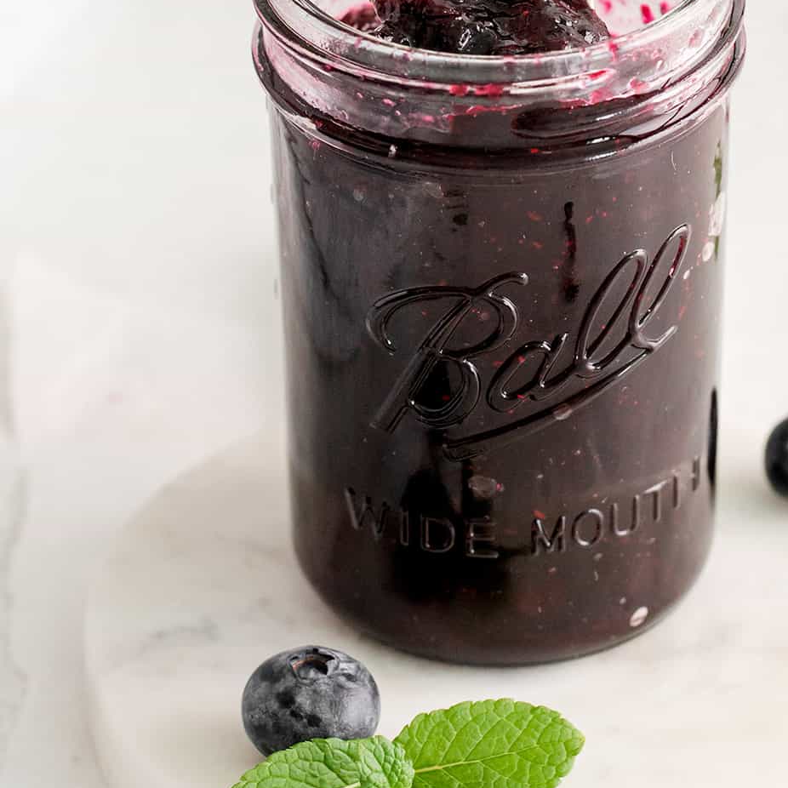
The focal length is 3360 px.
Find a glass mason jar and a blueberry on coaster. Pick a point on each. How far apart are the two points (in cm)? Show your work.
Glass mason jar: at (504, 281), depth ≈ 57.0 cm
Blueberry on coaster: at (310, 700), depth ≈ 58.6 cm
Gap in the image plane ≈ 8.1 cm
Depth gap = 58.6 − 57.0 = 1.6 cm
Straight-line distance = √(gap in the image plane² + depth gap²) = √(8.1² + 1.6²) = 8.3 cm
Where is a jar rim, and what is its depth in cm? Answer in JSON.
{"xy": [499, 70], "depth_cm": 54.6}
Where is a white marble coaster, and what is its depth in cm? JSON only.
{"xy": [658, 716], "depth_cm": 60.3}
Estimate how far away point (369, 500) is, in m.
0.599
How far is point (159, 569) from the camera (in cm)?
63.7
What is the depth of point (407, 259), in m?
0.572
